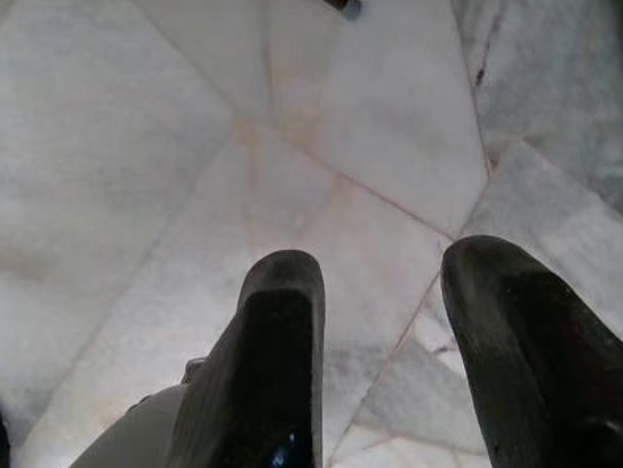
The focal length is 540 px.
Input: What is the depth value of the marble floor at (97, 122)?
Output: Approx. 26.5in.
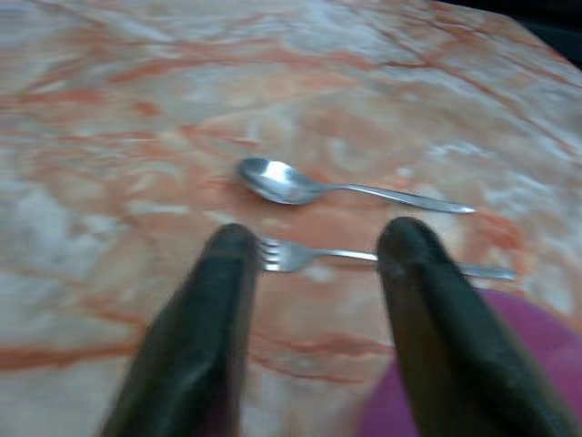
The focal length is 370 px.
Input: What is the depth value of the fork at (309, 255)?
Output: Approx. 9.1in.
